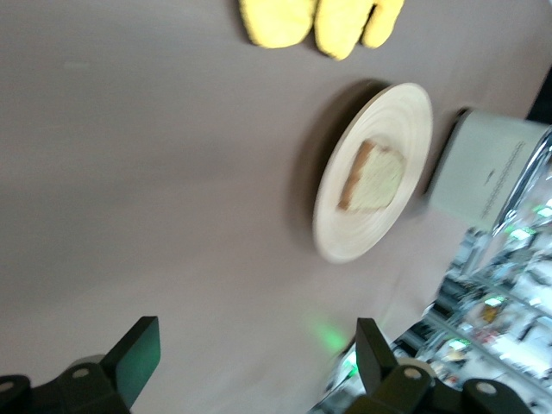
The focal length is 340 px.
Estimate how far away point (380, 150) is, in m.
0.518
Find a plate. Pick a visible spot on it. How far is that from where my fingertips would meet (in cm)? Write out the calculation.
Where the fingertips would meet: at (257, 337), depth ≈ 16.4 cm
Plate: at (395, 120), depth ≈ 52.1 cm
Forward = object depth − fingertip depth = 52.1 − 16.4 = 35.7 cm
Right of the fingertips ≈ 19.3 cm
Down from the fingertips ≈ -20.4 cm
Straight-line distance = √(forward² + right² + down²) = √(35.7² + 19.3² + (-20.4)²) = 45.4 cm
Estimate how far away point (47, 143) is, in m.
0.238
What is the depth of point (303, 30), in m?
0.339
